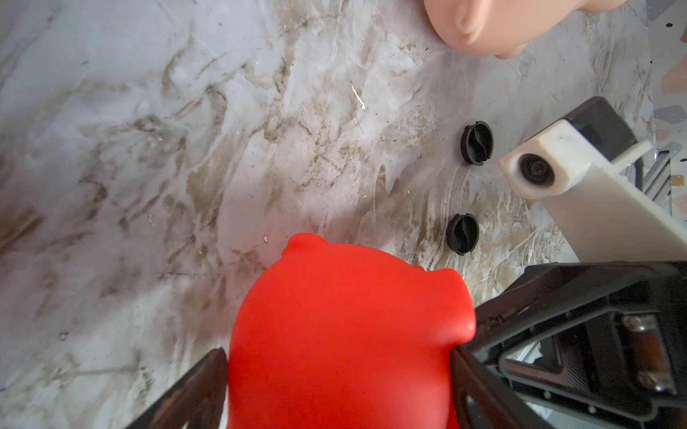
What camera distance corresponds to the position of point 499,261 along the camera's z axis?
0.252 metres

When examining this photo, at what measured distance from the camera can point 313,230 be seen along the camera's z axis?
16.4 cm

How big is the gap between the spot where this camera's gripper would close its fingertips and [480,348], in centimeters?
6.3

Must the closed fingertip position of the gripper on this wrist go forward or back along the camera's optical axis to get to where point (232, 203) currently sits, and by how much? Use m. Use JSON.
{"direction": "forward", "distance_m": 0.046}

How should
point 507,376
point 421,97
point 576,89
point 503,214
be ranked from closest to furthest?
point 507,376 < point 421,97 < point 503,214 < point 576,89

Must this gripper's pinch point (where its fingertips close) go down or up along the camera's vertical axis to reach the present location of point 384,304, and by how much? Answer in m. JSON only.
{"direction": "up", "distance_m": 0.024}

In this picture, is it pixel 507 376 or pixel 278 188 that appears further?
pixel 278 188

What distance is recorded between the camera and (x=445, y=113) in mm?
202

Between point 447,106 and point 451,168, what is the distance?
49 mm

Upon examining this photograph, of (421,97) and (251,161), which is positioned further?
(421,97)

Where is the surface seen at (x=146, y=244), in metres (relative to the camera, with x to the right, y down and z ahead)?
(-0.100, 0.011, 0.126)

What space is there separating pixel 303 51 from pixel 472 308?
0.523 ft

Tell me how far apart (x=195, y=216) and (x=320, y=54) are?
12.0cm

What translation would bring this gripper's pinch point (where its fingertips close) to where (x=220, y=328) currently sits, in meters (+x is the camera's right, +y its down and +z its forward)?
(-0.072, 0.009, 0.050)

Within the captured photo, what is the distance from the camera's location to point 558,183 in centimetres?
12.5

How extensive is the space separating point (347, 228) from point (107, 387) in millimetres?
155

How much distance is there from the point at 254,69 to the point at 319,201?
0.268 ft

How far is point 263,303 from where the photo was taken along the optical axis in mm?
85

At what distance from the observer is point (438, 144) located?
203 millimetres

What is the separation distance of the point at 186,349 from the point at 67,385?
2.00 inches

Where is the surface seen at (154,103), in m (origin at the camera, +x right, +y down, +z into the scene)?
(-0.093, -0.056, 0.122)

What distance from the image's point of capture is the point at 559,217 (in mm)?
143

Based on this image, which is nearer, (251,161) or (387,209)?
(251,161)

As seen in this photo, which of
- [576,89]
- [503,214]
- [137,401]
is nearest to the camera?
[137,401]

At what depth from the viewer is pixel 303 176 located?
0.516 ft

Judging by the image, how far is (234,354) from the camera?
85 mm

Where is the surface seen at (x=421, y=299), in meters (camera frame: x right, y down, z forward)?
(0.029, 0.026, 0.087)
